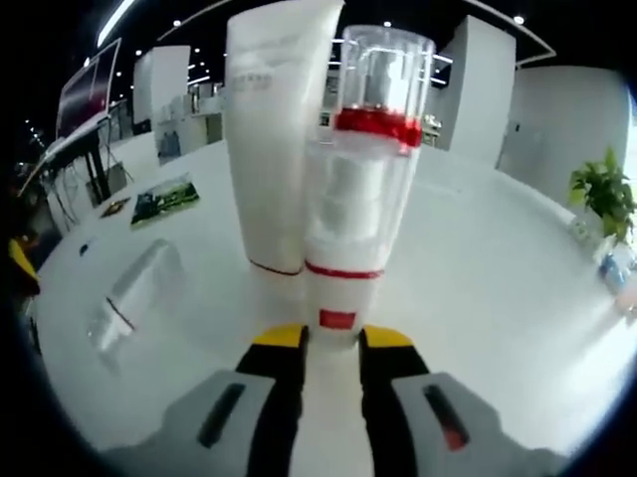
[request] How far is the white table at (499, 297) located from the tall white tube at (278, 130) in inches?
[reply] About 9.8 in
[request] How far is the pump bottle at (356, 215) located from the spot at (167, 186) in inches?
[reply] About 15.8 in
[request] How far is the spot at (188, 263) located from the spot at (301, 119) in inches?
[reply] About 6.7 in
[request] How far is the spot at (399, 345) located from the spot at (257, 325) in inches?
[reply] About 3.8 in
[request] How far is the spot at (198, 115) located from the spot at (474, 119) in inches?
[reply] About 153.3 in
